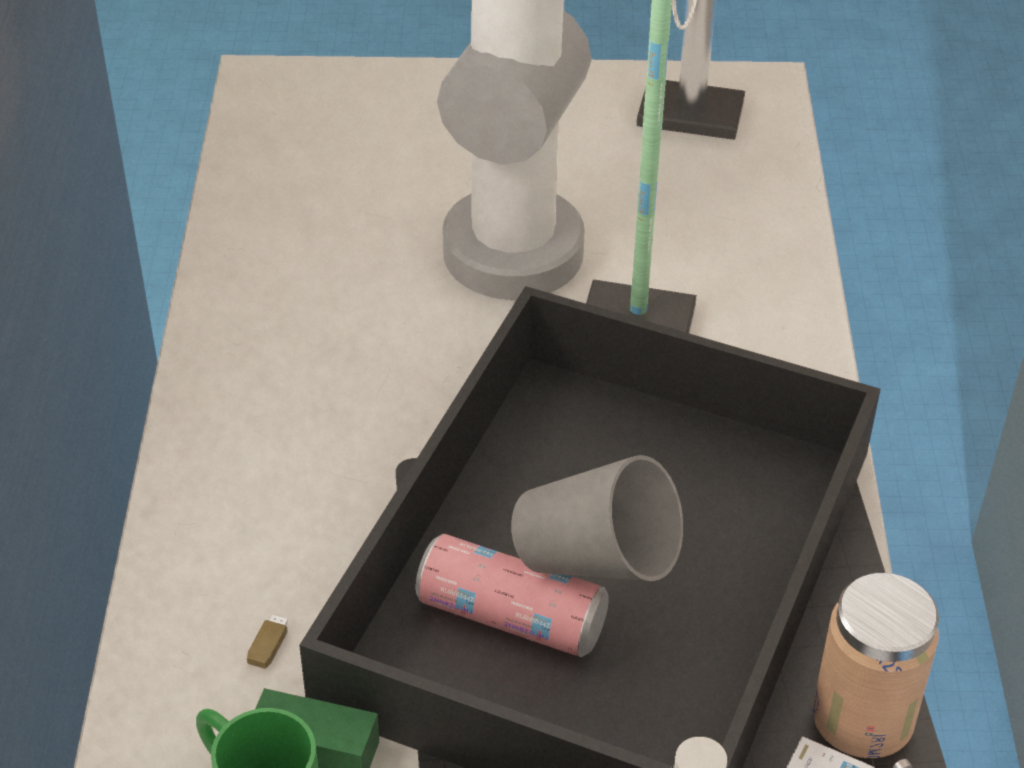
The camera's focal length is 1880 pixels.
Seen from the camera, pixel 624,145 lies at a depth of 180 centimetres.
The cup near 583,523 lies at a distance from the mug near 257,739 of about 26 centimetres.
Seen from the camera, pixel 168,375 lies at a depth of 157 centimetres.
